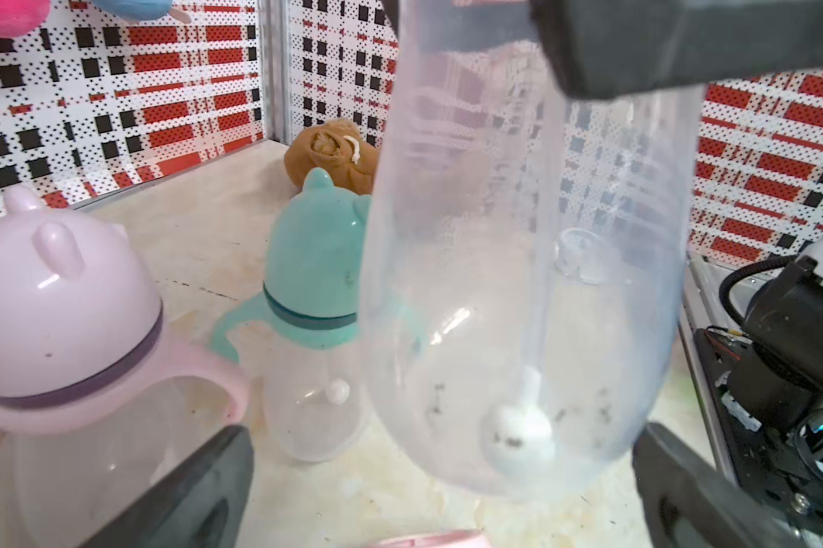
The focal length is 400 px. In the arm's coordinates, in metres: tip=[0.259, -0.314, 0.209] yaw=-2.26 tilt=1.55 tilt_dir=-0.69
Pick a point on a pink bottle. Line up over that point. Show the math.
Pink bottle: pixel (48, 300)
Going straight down, the gripper lands: below the image
Error right in the image ≈ -0.142 m
Error up in the image ≈ 0.055 m
Image right, in the arm's axes = (cos(yaw), sin(yaw)) = (cos(-2.26), sin(-2.26)) = (-0.636, -0.772)
Image up, in the arm's axes = (-sin(yaw), cos(yaw)) = (0.772, -0.636)
Move = error right · image right + error up · image up = -0.142 · (-0.636, -0.772) + 0.055 · (0.772, -0.636) = (0.133, 0.075) m
Target = tip + move = (0.259, -0.314) + (0.133, 0.075) = (0.392, -0.239) m
Length of the move = √(0.133² + 0.075²) = 0.153 m
Lined up already (within 0.02 m)? 0.153 ≥ 0.02, so no
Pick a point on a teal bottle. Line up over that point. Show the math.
Teal bottle: pixel (319, 263)
Going straight down, the gripper lands: below the image
Error right in the image ≈ -0.059 m
Error up in the image ≈ 0.113 m
Image right, in the arm's axes = (cos(yaw), sin(yaw)) = (cos(-2.26), sin(-2.26)) = (-0.636, -0.772)
Image up, in the arm's axes = (-sin(yaw), cos(yaw)) = (0.772, -0.636)
Move = error right · image right + error up · image up = -0.059 · (-0.636, -0.772) + 0.113 · (0.772, -0.636) = (0.125, -0.026) m
Target = tip + move = (0.259, -0.314) + (0.125, -0.026) = (0.384, -0.340) m
Length of the move = √(0.125² + (-0.026)²) = 0.128 m
Lined up already (within 0.02 m)? 0.128 ≥ 0.02, so no
